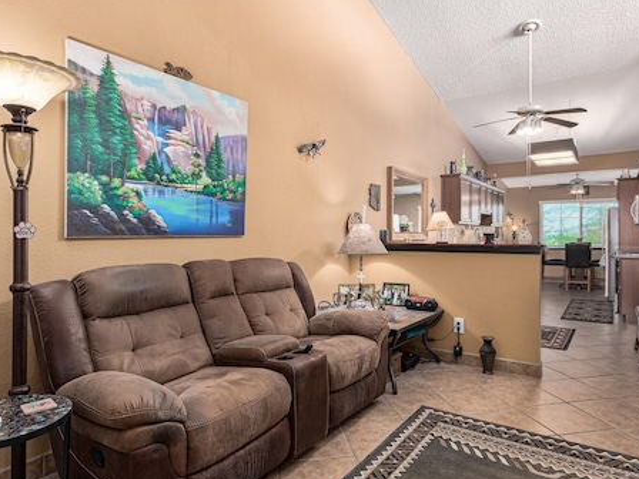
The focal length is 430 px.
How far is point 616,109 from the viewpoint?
648 centimetres

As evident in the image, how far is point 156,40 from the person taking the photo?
8.62ft

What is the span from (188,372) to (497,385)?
2.42 m

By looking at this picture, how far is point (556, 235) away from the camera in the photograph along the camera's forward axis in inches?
428

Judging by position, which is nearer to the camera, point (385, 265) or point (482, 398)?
point (482, 398)

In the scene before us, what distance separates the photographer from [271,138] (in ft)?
11.5

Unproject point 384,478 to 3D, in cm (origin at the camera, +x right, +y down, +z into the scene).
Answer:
(32, 116, 210)

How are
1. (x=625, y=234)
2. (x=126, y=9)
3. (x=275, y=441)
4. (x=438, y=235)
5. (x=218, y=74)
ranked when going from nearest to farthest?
(x=275, y=441), (x=126, y=9), (x=218, y=74), (x=438, y=235), (x=625, y=234)

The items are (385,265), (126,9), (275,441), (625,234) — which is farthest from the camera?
(625,234)

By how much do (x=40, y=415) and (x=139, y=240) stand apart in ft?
4.05

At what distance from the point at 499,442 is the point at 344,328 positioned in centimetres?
116

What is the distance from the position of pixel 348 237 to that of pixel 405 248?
73 cm

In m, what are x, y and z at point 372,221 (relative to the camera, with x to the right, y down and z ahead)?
(0.62, -0.21, 4.90)

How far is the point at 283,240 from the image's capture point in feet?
11.9

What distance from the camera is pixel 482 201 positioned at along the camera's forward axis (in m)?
7.69

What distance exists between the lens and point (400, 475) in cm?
212

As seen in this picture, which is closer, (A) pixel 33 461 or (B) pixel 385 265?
(A) pixel 33 461

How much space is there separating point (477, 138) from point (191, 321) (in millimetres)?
7212

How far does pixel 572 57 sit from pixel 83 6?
5.26 m

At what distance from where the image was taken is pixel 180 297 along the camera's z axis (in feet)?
8.07

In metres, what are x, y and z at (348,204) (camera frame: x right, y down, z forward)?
(0.31, -0.37, 4.47)

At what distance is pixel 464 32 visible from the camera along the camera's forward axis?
4.83 metres

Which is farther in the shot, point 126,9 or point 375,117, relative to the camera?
point 375,117
